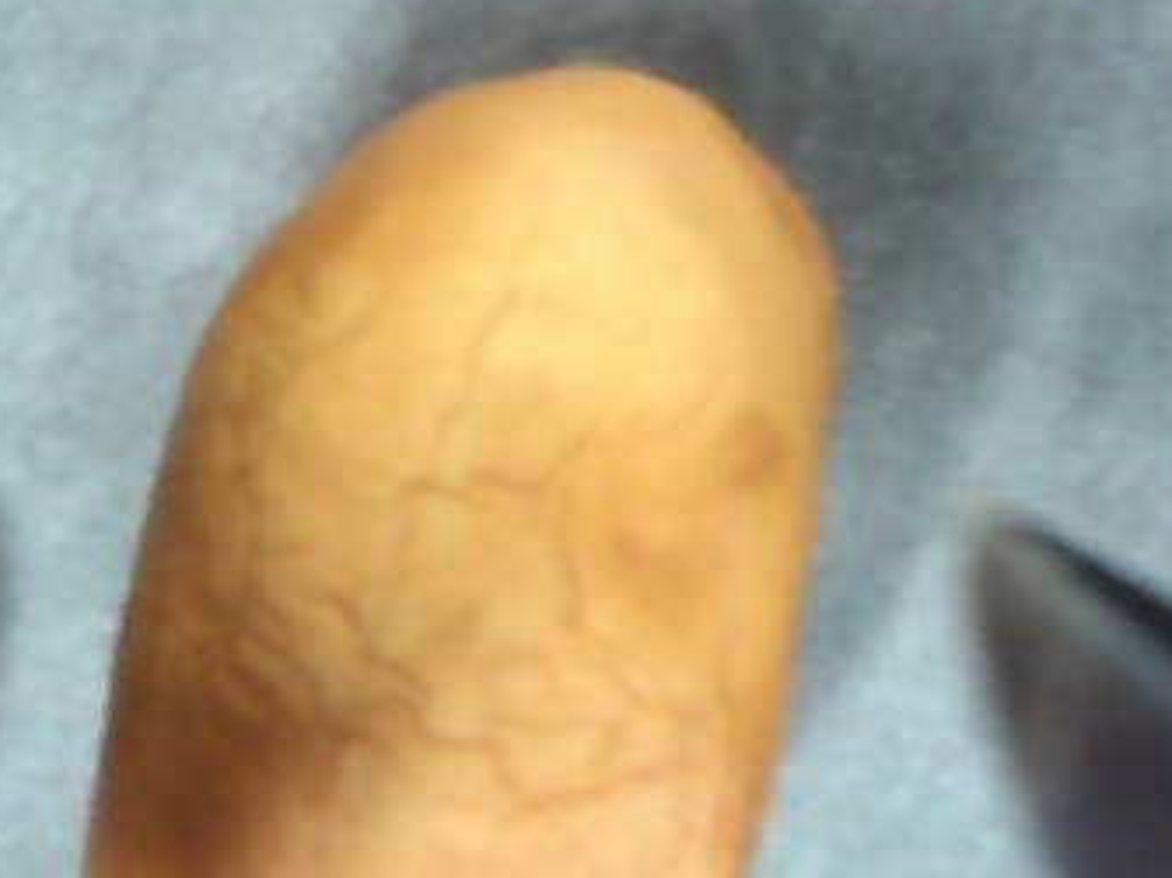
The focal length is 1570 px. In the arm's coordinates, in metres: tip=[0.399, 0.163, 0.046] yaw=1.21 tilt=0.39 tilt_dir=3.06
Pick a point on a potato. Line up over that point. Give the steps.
Potato: pixel (467, 585)
Where the gripper would land: (509, 533)
Offset right in the picture ≈ 0.000 m
Offset up in the picture ≈ 0.000 m
Picture right, in the arm's axes = (cos(yaw), sin(yaw)) = (cos(1.21), sin(1.21)) = (0.353, 0.936)
Picture up, in the arm's axes = (-sin(yaw), cos(yaw)) = (-0.936, 0.353)
Move = offset right × picture right + offset up × picture up = 0.000 × (0.353, 0.936) + 0.000 × (-0.936, 0.353) = (0.000, 0.000) m
Target = tip + move = (0.399, 0.163) + (0.000, 0.000) = (0.399, 0.163) m
Length of the move = √(0.000² + 0.000²) = 0.000 m
Lined up before moving (within 0.02 m)? 0.000 < 0.02, so yes
